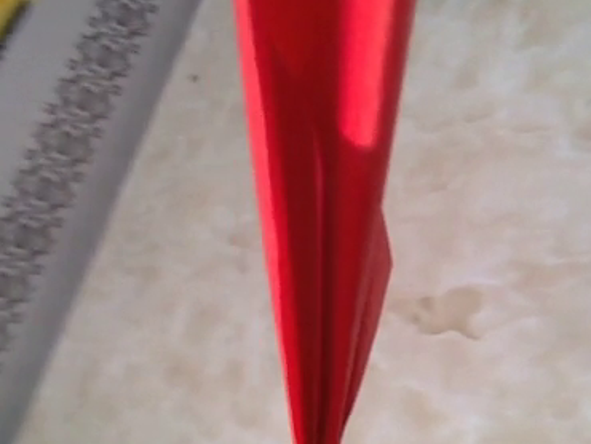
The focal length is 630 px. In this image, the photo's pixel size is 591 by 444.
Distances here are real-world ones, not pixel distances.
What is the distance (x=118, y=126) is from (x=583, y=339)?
0.625 metres

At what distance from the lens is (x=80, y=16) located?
73.2 cm

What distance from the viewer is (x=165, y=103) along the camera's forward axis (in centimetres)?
69.7

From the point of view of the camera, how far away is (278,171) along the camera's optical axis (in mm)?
61

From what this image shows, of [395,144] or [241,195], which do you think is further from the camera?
[241,195]

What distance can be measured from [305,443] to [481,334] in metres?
0.246

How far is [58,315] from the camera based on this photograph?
0.717 meters

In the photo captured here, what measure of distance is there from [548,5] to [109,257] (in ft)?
1.538

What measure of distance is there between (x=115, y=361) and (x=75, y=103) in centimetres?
33.2

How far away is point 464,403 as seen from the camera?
28.4 centimetres

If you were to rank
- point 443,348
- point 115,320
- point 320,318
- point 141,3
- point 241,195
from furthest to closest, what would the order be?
point 141,3
point 115,320
point 241,195
point 443,348
point 320,318

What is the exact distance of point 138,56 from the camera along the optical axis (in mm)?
773

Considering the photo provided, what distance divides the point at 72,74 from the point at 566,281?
0.622m

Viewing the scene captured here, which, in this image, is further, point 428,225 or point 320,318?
point 428,225

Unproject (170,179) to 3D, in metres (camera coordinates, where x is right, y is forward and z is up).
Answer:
(-0.120, 0.609, 0.040)

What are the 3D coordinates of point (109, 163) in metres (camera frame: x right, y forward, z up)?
(-0.220, 0.754, 0.069)

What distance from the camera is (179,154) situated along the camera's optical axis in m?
0.616

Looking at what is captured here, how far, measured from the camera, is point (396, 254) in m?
0.352

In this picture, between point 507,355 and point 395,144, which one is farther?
point 395,144

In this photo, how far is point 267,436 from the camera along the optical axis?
14.58 inches

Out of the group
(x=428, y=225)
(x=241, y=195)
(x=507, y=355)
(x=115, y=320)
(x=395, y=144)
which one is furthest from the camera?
(x=115, y=320)

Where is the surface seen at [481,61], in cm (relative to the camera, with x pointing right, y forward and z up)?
(10.8, 36.3, 9.3)

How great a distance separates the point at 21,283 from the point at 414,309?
521 millimetres
